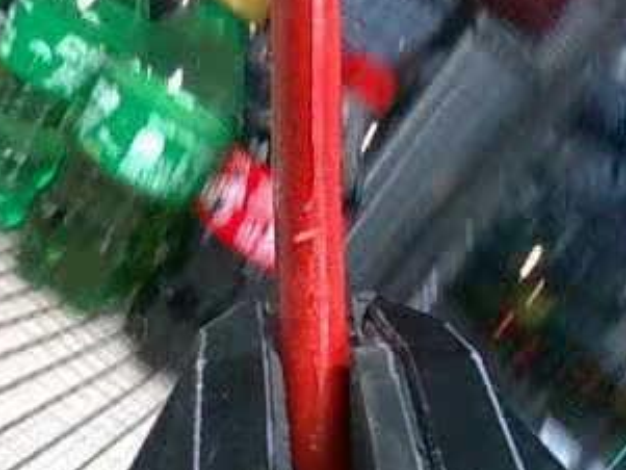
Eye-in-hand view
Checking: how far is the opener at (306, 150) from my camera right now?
3.0 inches
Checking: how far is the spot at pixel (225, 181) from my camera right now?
13.4 inches
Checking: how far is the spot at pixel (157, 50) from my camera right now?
13.1 inches
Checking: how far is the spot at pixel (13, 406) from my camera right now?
10.2 inches
